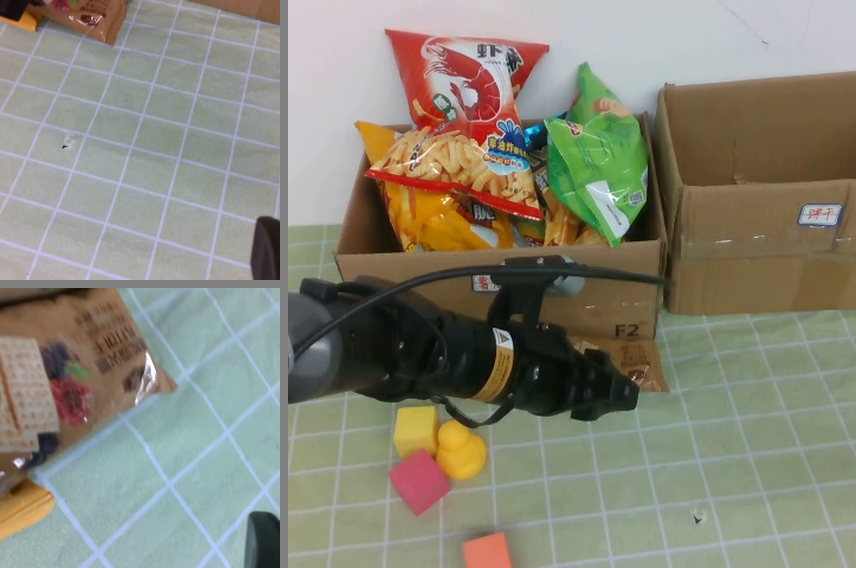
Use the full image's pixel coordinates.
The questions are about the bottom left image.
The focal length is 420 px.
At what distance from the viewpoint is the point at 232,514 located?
23.2 cm

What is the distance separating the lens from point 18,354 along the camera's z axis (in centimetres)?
15.8

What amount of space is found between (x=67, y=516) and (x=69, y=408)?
51 millimetres

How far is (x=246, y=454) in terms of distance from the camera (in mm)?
250

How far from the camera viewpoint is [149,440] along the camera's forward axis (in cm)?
21.9

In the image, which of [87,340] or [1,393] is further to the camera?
[87,340]

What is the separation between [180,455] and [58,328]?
9.3cm

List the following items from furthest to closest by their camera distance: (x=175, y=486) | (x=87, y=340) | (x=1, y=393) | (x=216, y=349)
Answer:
1. (x=216, y=349)
2. (x=175, y=486)
3. (x=87, y=340)
4. (x=1, y=393)

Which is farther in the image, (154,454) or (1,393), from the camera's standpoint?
(154,454)

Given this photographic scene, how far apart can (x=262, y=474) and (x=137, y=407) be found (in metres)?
0.091

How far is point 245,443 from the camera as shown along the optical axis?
0.252 meters

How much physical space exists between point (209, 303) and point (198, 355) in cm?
4.1

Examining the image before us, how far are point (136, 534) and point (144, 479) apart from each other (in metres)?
0.028

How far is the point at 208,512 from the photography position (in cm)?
22.5

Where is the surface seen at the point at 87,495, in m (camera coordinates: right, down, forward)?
(-0.024, 0.031, 0.194)

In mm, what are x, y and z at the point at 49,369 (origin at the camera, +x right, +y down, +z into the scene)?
(-35, -22, 164)

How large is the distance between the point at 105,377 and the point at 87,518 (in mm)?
64

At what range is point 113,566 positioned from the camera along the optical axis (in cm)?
19.2

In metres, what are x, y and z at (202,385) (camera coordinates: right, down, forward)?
(0.037, -0.025, 0.247)

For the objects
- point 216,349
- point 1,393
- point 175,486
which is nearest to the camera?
point 1,393

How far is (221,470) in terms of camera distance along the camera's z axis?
237 mm

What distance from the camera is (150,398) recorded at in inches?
8.89

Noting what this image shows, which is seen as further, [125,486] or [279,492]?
[279,492]
